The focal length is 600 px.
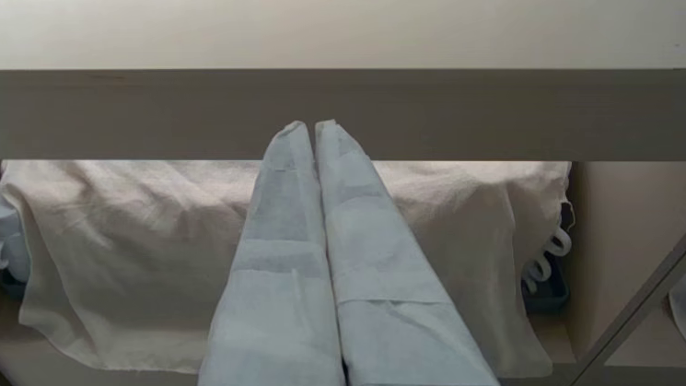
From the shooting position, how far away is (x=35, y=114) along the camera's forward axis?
44.7 cm

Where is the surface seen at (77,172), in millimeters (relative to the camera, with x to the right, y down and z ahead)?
(-349, -27, 749)

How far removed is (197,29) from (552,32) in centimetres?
27.2

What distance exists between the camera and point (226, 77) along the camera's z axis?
43.1 centimetres

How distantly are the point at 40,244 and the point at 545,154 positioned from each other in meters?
0.62

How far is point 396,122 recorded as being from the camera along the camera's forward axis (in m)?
0.48

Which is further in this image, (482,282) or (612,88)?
(482,282)

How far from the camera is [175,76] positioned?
1.401 ft

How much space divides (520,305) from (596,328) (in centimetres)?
9.1

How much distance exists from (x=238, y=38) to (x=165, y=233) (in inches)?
15.33

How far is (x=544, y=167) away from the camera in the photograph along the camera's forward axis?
785 mm

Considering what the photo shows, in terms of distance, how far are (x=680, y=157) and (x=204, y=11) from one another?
0.41 meters

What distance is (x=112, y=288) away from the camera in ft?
2.60

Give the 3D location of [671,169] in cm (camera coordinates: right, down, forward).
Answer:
(32.5, -2.4, 64.9)

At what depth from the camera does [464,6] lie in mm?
494

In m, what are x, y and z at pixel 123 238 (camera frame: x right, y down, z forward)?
(-0.291, 0.060, 0.765)

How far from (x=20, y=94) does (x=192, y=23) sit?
14.4 centimetres

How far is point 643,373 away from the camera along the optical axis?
0.89m

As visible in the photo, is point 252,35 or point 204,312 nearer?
point 252,35

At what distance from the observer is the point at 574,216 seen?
33.14 inches

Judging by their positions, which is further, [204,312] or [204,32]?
[204,312]
